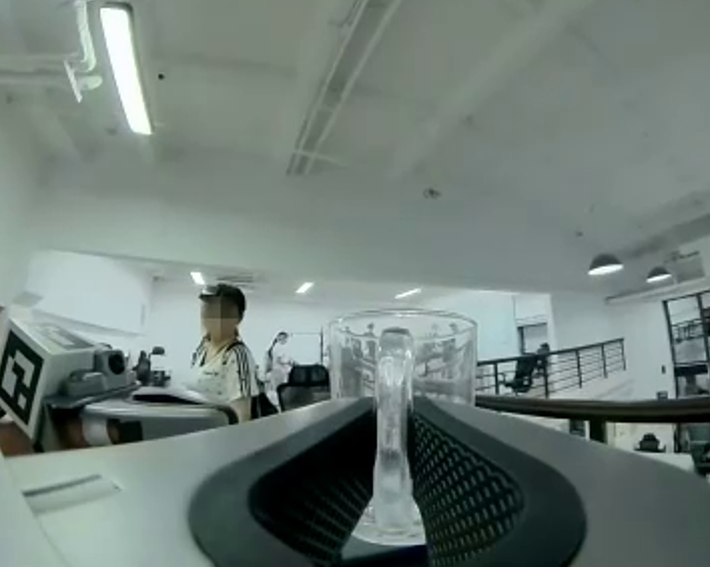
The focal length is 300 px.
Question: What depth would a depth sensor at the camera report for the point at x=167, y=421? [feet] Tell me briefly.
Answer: I'd estimate 0.6 feet.

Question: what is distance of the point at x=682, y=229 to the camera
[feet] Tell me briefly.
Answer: About 12.1 feet.

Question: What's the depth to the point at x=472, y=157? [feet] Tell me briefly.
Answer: Looks like 11.0 feet.

